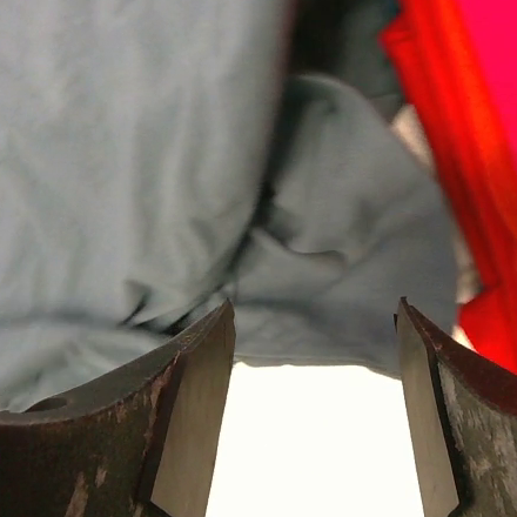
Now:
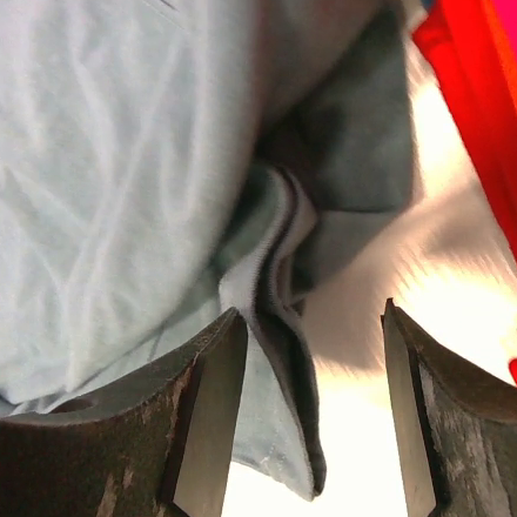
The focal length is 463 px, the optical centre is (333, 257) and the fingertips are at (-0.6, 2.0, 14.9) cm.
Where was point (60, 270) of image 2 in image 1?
[52, 240]
